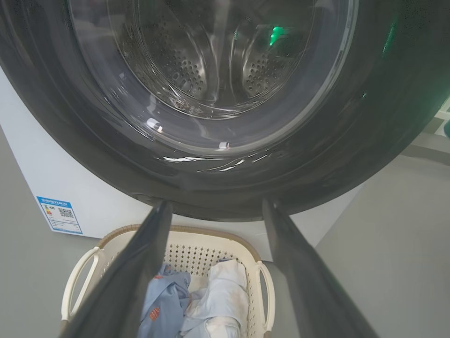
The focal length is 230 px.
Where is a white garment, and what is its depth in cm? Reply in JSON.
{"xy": [218, 308], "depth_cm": 35.8}
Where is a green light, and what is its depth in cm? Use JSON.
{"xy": [279, 32], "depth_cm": 27.9}
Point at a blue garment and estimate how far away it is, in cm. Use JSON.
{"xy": [166, 297], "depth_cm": 34.3}
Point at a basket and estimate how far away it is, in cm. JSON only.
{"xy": [198, 247], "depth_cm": 45.4}
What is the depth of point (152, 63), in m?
0.317
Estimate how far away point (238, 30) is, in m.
0.289
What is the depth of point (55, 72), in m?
0.268
